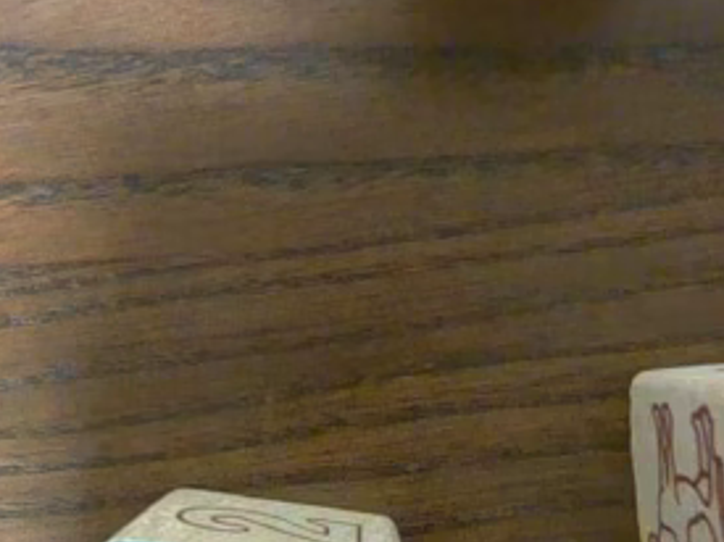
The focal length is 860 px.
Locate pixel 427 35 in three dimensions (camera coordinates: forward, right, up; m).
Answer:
(0.112, 0.008, 0.029)

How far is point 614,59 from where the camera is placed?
11.1cm

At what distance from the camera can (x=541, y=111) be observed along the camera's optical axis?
0.363 ft

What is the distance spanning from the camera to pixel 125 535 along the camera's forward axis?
0.254 ft

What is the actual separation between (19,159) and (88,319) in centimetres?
2.3

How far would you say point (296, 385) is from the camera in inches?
4.21

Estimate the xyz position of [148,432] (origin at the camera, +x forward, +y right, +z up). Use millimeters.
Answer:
(106, -27, -21)

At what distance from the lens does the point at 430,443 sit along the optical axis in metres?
0.107

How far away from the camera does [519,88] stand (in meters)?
0.111

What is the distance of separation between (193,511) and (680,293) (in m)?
0.063

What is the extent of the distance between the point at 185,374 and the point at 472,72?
52mm

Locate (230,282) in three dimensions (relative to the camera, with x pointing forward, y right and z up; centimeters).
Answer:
(10.8, -1.7, -0.2)

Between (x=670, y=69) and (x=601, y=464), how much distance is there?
0.159 feet

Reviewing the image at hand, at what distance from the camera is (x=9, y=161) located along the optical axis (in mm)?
109

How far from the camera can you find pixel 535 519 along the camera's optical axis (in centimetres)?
10.6

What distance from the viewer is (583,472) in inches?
4.20

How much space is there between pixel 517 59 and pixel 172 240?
0.048 metres

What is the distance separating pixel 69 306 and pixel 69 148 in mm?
21
